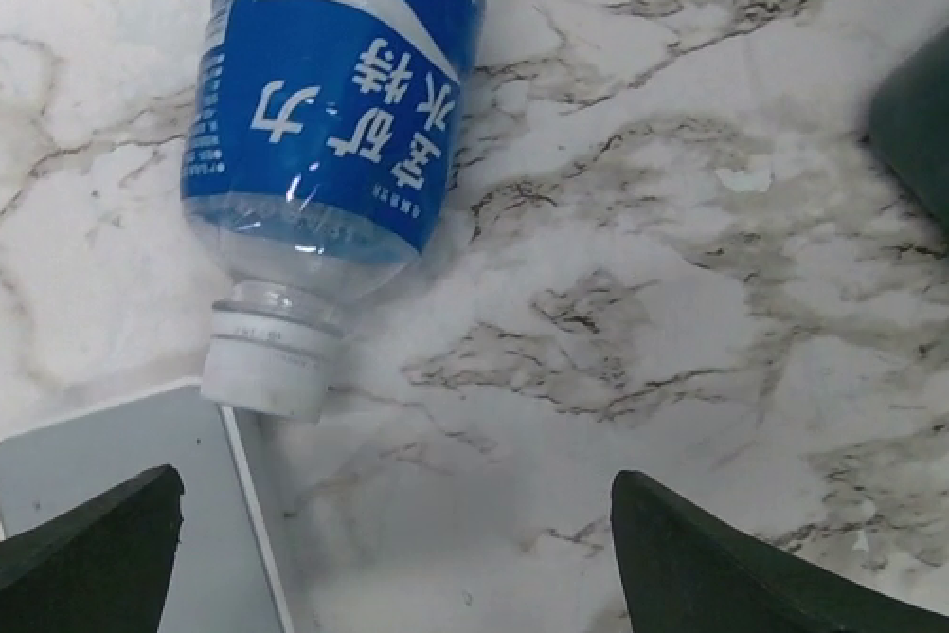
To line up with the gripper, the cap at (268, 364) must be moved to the right in this image.
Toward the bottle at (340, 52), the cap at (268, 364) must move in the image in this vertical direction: up.
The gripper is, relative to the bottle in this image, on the right.
